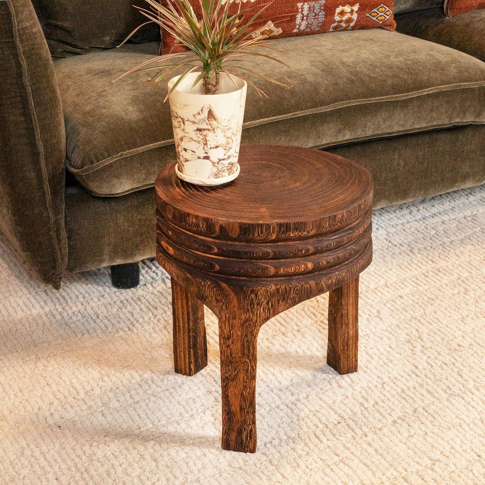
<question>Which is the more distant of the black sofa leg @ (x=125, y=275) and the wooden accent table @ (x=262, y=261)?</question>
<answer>the black sofa leg</answer>
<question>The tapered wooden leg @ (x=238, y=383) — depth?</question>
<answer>175.0 cm</answer>
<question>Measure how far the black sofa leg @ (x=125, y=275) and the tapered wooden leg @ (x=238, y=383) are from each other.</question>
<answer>68.3 cm</answer>
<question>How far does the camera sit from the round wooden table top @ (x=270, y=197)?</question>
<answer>172.7 cm</answer>
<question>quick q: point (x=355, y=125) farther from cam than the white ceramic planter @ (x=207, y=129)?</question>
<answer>yes</answer>
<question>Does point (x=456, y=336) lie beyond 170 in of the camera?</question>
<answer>no</answer>
